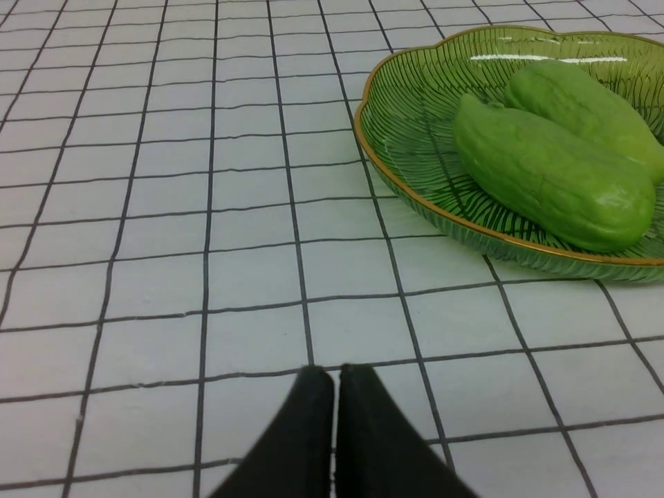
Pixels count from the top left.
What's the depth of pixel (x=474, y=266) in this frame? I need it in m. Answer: 0.317 metres
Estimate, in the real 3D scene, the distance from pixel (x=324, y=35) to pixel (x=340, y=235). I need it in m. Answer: 0.265 metres
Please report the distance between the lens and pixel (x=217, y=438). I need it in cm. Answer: 24.6 centimetres
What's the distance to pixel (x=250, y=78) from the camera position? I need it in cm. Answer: 47.7 centimetres
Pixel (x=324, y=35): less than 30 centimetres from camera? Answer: no
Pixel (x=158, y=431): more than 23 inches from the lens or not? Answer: no
